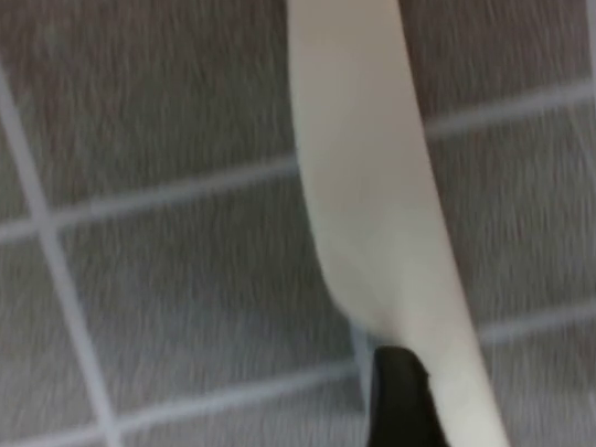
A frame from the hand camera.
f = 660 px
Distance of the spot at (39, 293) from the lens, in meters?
approx. 0.125 meters
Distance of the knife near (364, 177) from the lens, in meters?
approx. 0.116 meters
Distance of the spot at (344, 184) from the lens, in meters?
approx. 0.116 meters
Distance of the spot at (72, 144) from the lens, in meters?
approx. 0.121 meters
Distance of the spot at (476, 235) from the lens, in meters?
approx. 0.130 meters
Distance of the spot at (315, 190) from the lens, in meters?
approx. 0.116 meters
